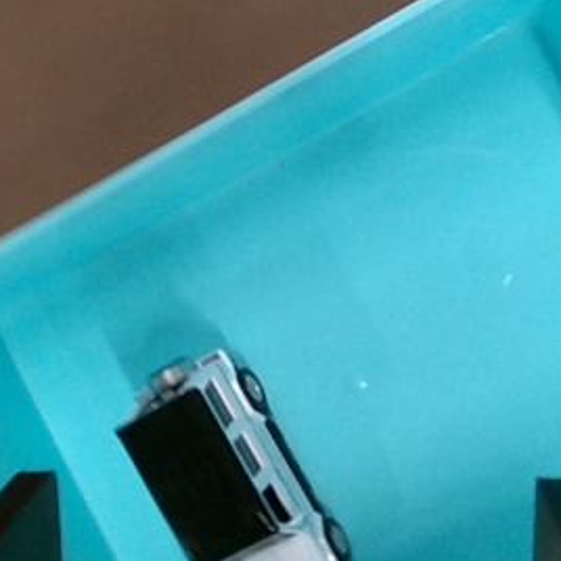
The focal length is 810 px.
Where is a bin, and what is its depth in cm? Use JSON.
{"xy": [520, 237], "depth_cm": 33.2}
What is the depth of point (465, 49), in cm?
33.0
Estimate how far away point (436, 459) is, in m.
0.341
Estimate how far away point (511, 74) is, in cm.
32.9
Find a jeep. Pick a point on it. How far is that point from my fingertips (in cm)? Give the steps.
Where the fingertips would meet: pixel (303, 494), depth ≈ 16.4 cm
Jeep: pixel (229, 486), depth ≈ 30.6 cm
Forward = object depth - fingertip depth = 30.6 - 16.4 = 14.2 cm
Right of the fingertips ≈ -3.8 cm
Down from the fingertips ≈ 4.9 cm
Distance = sqrt(forward^2 + right^2 + down^2) = sqrt(14.2^2 + (-3.8)^2 + 4.9^2) = 15.5 cm
